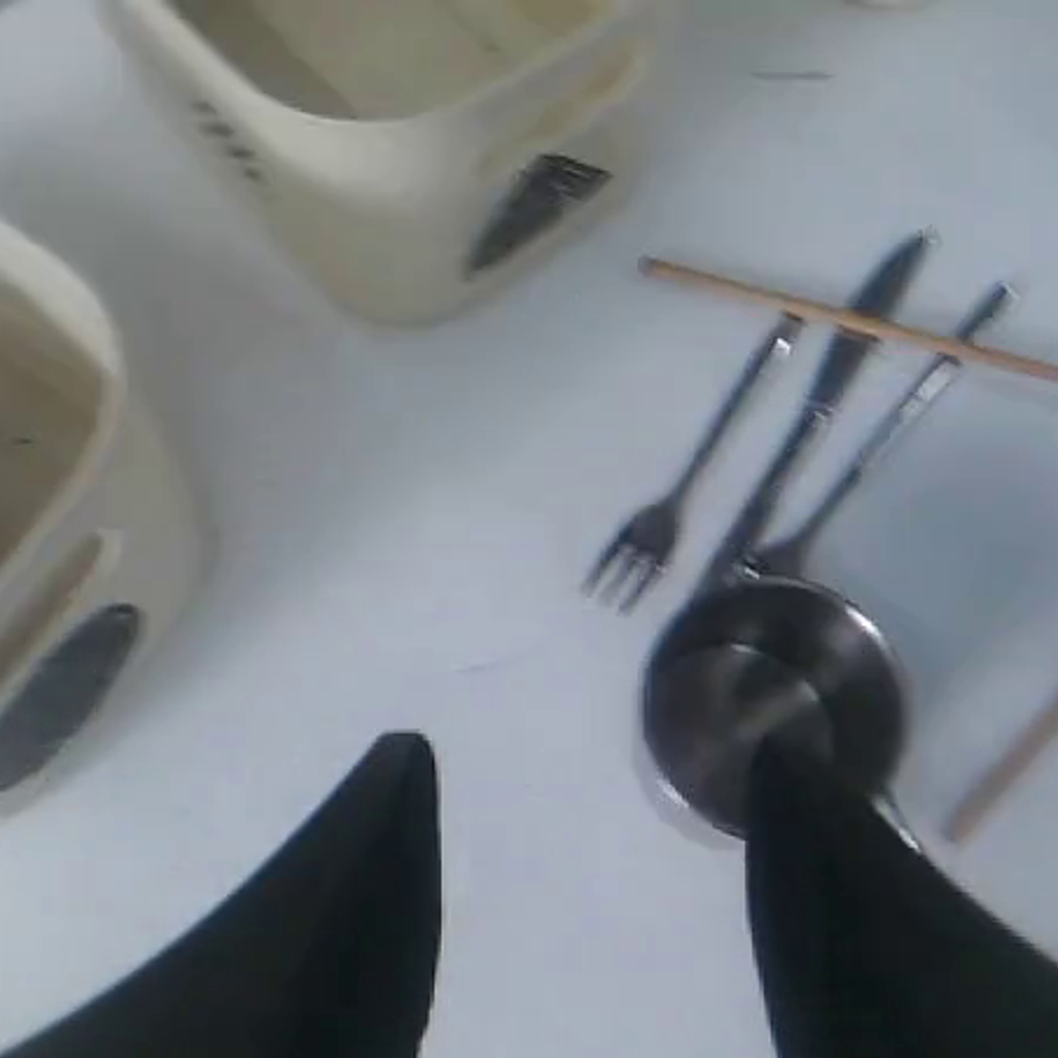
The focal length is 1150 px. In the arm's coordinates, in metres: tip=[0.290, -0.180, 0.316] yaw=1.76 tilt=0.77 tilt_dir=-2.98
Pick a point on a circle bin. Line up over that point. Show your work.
Circle bin: at (419, 145)
Going straight down, the gripper lands at: (552, 948)
Gap right in the image: about -0.046 m
Gap up in the image: about 0.221 m
Image right, in the arm's axes = (cos(yaw), sin(yaw)) = (cos(1.76), sin(1.76)) = (-0.188, 0.982)
Image up, in the arm's axes = (-sin(yaw), cos(yaw)) = (-0.982, -0.188)
Move = gap right * image right + gap up * image up = -0.046 * (-0.188, 0.982) + 0.221 * (-0.982, -0.188) = (-0.208, -0.087) m
Target = tip + move = (0.290, -0.180) + (-0.208, -0.087) = (0.082, -0.267) m
Distance to move = sqrt((-0.208)^2 + (-0.087)^2) = 0.225 m
Lined up already (within 0.02 m)? 0.225 >= 0.02, so no
